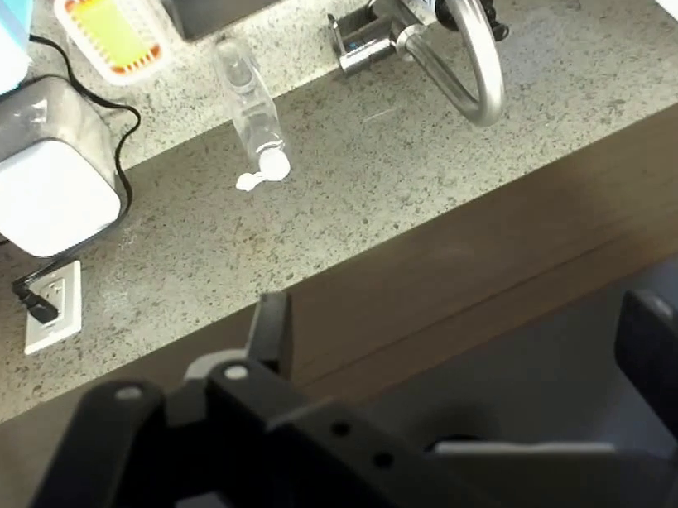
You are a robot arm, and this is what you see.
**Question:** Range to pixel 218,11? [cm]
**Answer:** 80.6 cm

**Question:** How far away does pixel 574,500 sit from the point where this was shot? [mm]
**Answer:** 85 mm

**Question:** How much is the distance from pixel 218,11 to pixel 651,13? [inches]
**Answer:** 21.4 in

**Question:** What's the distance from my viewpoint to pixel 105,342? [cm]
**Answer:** 67.5 cm

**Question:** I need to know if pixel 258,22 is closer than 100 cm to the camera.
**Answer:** Yes

